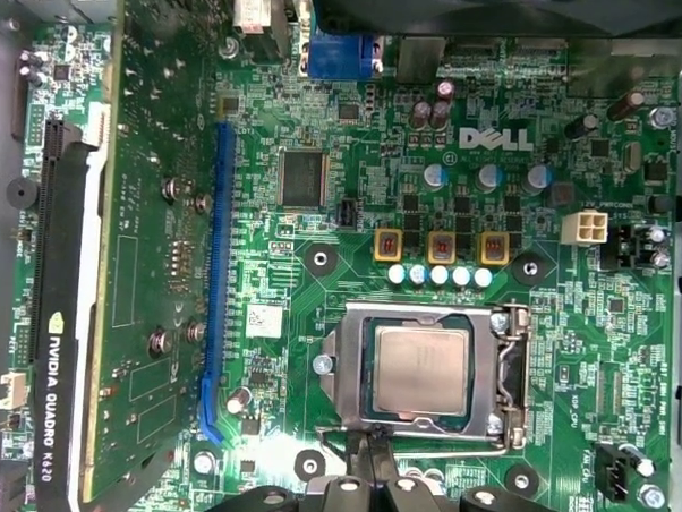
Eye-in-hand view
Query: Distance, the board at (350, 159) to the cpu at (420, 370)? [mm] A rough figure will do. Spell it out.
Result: eighty millimetres
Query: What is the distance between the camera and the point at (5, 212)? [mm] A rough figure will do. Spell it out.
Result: one hundred sixty-nine millimetres
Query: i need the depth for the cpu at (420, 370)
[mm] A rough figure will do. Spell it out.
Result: one hundred fifty-six millimetres
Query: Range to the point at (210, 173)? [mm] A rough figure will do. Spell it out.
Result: one hundred fifty-one millimetres
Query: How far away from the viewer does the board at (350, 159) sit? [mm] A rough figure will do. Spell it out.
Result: one hundred sixty-six millimetres
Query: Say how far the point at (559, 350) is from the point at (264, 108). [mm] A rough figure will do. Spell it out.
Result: one hundred thirty-nine millimetres
